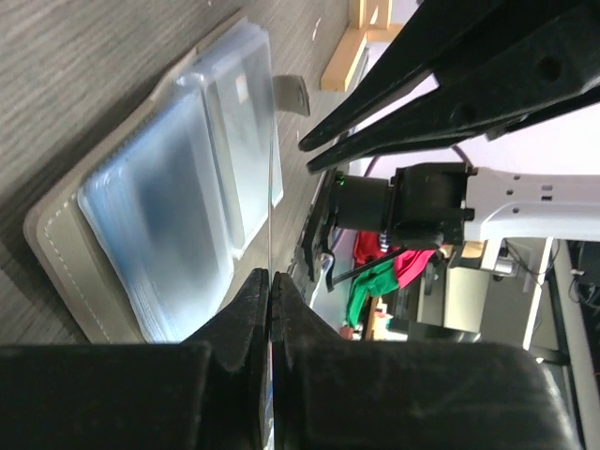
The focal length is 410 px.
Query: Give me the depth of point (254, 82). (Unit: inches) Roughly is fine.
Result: 7 in.
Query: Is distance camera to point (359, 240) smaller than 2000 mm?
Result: Yes.
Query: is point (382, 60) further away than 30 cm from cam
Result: No.
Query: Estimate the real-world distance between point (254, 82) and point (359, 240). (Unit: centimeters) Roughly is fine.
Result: 67 cm.
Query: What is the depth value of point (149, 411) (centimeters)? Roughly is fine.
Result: 3 cm.
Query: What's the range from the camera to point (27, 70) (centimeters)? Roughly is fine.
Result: 9 cm.
